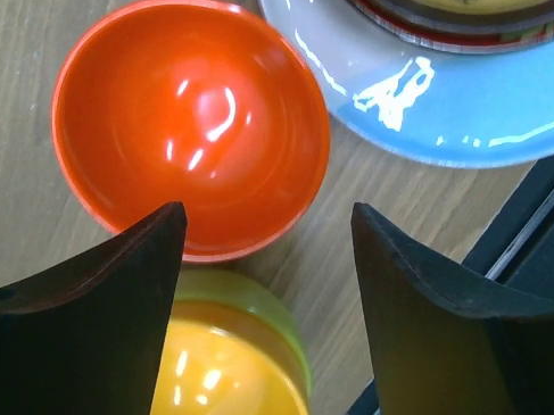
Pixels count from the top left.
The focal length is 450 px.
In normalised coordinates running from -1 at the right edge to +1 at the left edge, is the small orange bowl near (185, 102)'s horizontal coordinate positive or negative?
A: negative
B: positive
B
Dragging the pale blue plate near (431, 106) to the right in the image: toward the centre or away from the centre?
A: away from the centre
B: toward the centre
A
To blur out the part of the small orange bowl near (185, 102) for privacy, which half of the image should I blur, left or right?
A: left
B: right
A
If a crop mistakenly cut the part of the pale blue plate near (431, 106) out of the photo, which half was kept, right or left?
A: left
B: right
A
